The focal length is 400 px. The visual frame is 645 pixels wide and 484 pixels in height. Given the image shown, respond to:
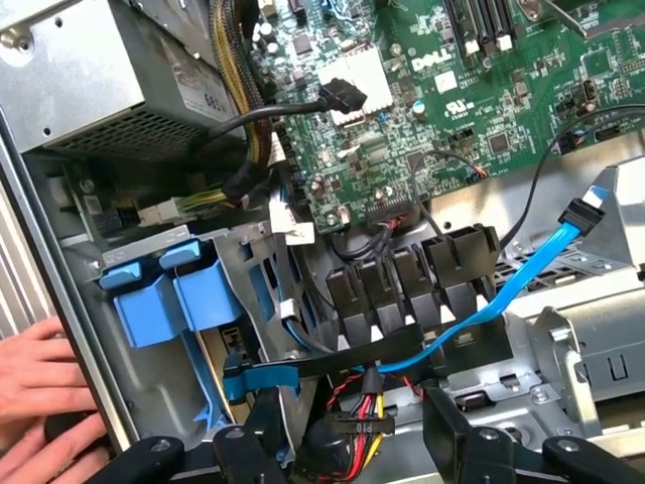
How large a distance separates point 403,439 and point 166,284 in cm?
14.6

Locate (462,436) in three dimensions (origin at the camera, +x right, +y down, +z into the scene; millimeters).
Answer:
(34, 47, 97)

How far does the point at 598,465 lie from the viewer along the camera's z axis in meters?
0.083

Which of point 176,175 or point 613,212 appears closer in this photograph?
point 613,212

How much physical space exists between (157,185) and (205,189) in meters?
0.065

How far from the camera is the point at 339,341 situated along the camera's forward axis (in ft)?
0.796

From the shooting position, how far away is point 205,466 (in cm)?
9.1

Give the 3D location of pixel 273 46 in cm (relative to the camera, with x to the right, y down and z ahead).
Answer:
(-3.5, -14.7, 29.1)

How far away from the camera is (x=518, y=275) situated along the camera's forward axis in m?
0.180

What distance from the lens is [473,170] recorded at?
0.288 meters

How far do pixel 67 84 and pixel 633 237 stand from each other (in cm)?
27.8

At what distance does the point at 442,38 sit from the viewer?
0.277 m

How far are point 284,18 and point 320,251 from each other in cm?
17.5

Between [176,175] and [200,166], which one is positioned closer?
[176,175]

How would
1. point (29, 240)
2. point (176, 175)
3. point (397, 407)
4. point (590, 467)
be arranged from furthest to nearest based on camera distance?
point (176, 175) > point (397, 407) > point (29, 240) > point (590, 467)

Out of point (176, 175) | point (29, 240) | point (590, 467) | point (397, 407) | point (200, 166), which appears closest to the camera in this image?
point (590, 467)

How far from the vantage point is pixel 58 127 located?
0.165 metres

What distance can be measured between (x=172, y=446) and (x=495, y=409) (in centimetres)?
17.5

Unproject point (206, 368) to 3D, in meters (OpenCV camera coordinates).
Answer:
(-0.063, 0.066, 0.215)

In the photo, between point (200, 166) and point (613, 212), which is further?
point (200, 166)

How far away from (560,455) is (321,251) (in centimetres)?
23.8

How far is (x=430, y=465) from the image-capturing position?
0.563 ft

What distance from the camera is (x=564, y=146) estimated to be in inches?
10.81
